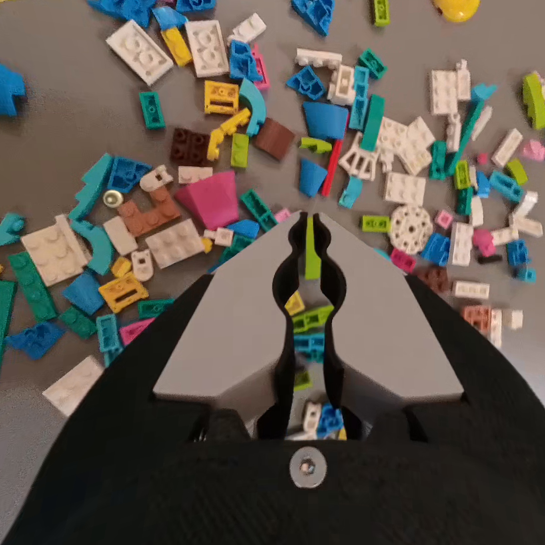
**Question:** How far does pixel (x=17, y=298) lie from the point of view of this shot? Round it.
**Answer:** approx. 16 centimeters

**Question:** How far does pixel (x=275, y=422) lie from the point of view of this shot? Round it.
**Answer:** approx. 18 centimeters

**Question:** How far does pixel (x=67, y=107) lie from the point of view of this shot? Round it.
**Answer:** approx. 15 centimeters

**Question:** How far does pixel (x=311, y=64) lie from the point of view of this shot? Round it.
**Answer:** approx. 16 centimeters

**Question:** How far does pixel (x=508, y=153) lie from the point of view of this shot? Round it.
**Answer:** approx. 18 centimeters

